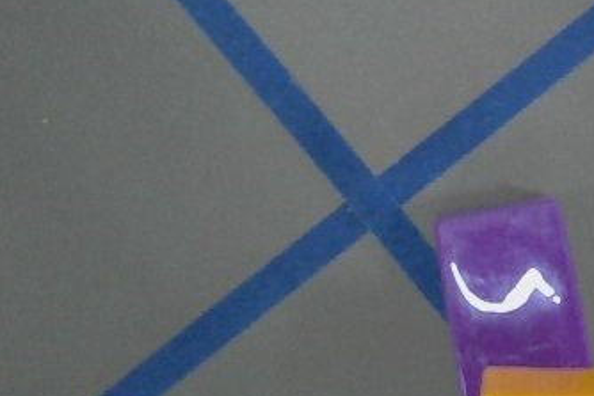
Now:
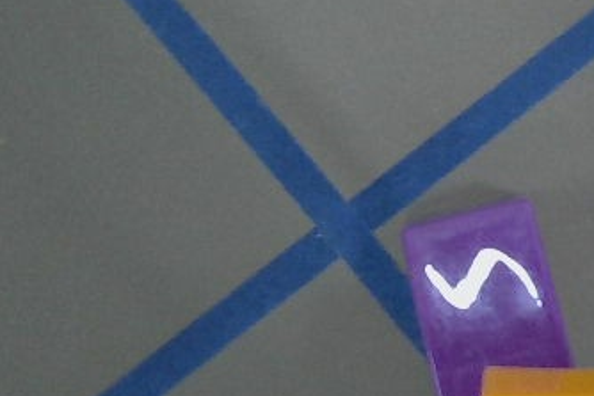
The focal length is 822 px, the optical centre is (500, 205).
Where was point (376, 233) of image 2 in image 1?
[404, 208]
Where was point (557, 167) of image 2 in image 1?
[578, 143]
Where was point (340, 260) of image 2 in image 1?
[370, 233]
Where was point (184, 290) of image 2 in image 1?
[220, 263]
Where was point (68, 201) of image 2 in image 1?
[108, 178]
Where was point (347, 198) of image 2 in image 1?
[377, 173]
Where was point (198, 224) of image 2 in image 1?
[233, 200]
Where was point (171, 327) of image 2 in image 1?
[208, 299]
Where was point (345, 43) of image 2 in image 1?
[374, 24]
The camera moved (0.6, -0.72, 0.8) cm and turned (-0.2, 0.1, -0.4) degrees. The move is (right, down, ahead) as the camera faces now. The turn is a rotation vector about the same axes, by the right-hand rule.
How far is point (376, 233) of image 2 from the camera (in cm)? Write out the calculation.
Match in image 1: (404, 208)
Lens distortion: small
Without the rotation = (404, 208) rotated by (0.2, -0.1, 0.4) degrees = (403, 204)
Shift in y = 204 - 233 = -29 px
Pixels from centre = 204 - 205 = -1 px
Depth = (focal length × move down - pixels from centre × move ahead) / shift = (822 × (-0.72) - (-1) × 0.8) / (-29) = (-591.84 - (-0.8)) / (-29) = -591.04 / (-29) = 20.4 cm
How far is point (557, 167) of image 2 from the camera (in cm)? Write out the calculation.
Match in image 1: (578, 143)
Lens distortion: small
Without the rotation = (578, 143) rotated by (0.2, -0.1, 0.4) degrees = (577, 141)
Shift in y = 141 - 167 = -26 px
Pixels from centre = 141 - 205 = -64 px
Depth = (focal length × move down - pixels from centre × move ahead) / shift = (822 × (-0.72) - (-64) × 0.8) / (-26) = (-591.84 - (-51.2)) / (-26) = -540.64 / (-26) = 20.8 cm
